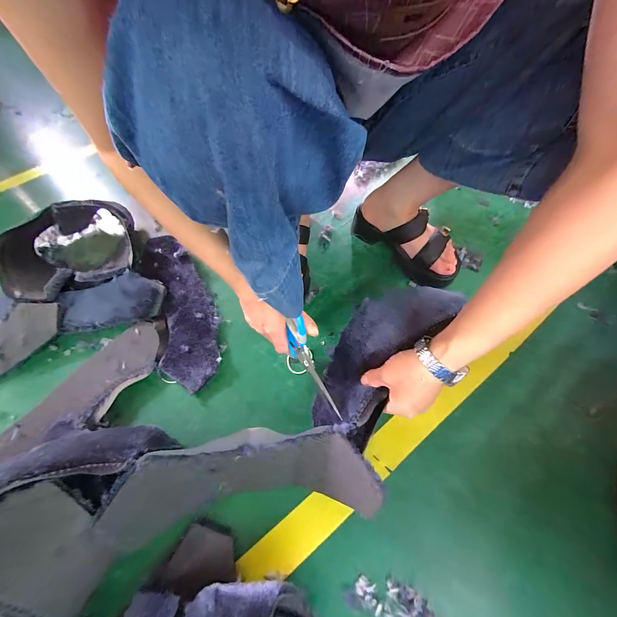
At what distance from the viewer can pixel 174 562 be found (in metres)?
0.32

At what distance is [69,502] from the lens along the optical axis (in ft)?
0.93

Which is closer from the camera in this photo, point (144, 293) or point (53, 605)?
point (53, 605)

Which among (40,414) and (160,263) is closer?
(40,414)

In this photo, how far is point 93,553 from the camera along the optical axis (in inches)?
11.19

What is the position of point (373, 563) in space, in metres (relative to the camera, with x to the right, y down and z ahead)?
(0.078, 0.311, 0.332)

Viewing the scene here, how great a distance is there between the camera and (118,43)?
0.479 ft

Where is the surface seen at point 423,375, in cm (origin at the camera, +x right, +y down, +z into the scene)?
(11.4, 6.7, 27.2)

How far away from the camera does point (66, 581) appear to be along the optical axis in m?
0.27

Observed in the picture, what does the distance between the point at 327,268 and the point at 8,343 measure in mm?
551

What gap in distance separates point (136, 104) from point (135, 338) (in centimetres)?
40.6

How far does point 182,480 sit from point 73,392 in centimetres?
25.2

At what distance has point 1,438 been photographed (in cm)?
38.6

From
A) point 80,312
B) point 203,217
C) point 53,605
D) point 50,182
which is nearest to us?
point 203,217

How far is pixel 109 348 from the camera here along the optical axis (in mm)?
465

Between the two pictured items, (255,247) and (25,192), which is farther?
(25,192)

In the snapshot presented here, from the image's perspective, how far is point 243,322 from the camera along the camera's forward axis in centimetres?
49.4

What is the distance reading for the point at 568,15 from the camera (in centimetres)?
21.5

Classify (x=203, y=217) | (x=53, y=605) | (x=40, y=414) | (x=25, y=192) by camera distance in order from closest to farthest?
1. (x=203, y=217)
2. (x=53, y=605)
3. (x=40, y=414)
4. (x=25, y=192)

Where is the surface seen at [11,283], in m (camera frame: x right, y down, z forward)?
(-0.518, -0.044, 0.476)

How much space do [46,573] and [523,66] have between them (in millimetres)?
647

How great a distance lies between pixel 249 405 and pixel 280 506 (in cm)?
13.4

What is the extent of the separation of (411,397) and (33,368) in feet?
1.96
